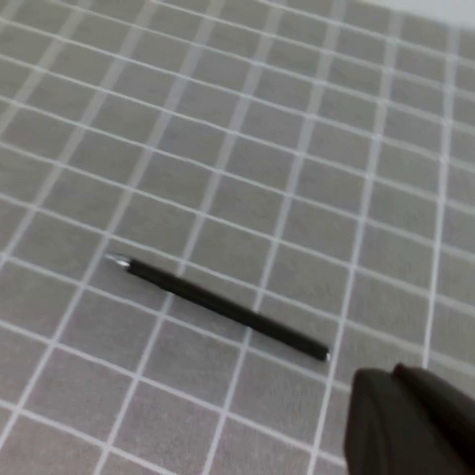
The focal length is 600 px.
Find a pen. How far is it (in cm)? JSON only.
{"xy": [223, 308], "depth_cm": 39.7}
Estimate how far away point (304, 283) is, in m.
0.422
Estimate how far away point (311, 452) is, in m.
0.355
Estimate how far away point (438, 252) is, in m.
0.454
